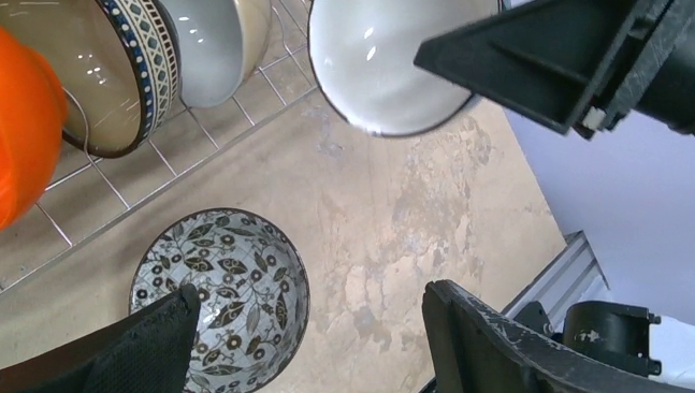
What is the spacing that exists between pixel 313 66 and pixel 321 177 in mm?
178

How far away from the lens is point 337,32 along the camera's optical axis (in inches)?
10.84

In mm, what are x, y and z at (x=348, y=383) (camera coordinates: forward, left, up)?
(384, -1, -159)

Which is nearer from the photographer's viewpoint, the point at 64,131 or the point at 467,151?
the point at 64,131

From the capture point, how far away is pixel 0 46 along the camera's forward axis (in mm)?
191

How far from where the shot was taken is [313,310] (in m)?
0.388

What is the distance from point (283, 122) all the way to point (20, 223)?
225 mm

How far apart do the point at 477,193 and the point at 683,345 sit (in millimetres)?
269

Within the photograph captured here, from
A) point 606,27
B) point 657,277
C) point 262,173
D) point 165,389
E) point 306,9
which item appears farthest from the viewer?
point 657,277

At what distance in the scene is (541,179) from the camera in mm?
716

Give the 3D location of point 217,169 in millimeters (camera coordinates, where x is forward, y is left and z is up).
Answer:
(376, 106, 22)

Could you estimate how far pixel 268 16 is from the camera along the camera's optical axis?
29.3cm

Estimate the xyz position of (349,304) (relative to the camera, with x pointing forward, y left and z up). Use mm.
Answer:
(412, -2, -97)

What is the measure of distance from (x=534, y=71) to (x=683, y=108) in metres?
0.076

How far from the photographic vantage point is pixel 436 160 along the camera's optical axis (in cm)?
55.7

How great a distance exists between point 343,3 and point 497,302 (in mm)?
403

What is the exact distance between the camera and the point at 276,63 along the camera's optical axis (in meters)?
0.450

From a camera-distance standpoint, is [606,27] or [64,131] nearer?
[606,27]

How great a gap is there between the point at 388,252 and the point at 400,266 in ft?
0.063

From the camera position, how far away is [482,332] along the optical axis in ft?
0.337

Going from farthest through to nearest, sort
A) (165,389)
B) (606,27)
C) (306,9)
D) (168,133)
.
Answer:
1. (306,9)
2. (168,133)
3. (606,27)
4. (165,389)

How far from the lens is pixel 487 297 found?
53.1 cm

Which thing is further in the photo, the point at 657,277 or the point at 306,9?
the point at 657,277
